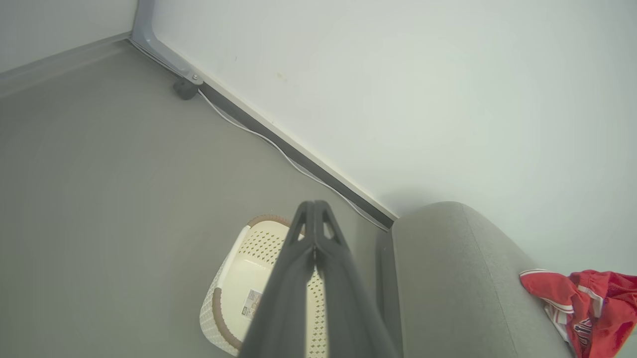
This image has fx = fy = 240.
Q1. The spot at (330, 67) — depth, in centimeters? Round it. Just the number.
A1. 66

Q2. Depth to the spot at (414, 146), please. Measure in centimeters. Round it. Just the number.
A2. 78

Q3. Estimate depth: the spot at (562, 18). Measure in centimeters. Round it. Just the number.
A3. 50

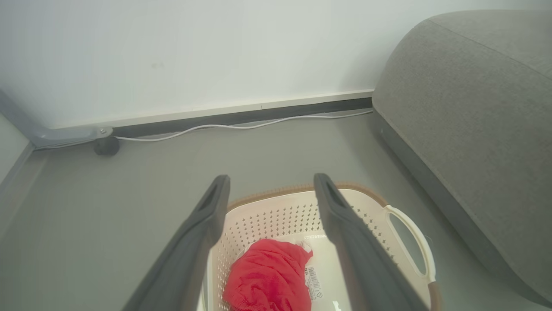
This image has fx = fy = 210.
Q4. The spot at (130, 265) — depth, in centimeters? Round it. Just the number.
A4. 42

Q5. Depth to the spot at (205, 14), please. Measure in centimeters. Round it. Just the number.
A5. 47

Q6. Estimate depth: the spot at (458, 65). Measure in centimeters. Round it. Just the number.
A6. 36

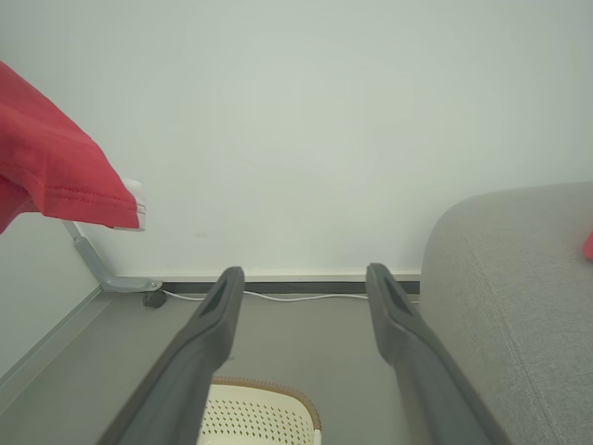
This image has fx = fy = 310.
Q7. The spot at (147, 235) — depth, in centimeters? Round it. Just the number.
A7. 90

Q8. Depth to the spot at (474, 144), please. Measure in centimeters. Round it. Just the number.
A8. 61

Q9. Estimate depth: the spot at (8, 299). Measure in centimeters. Round it. Just the number.
A9. 72

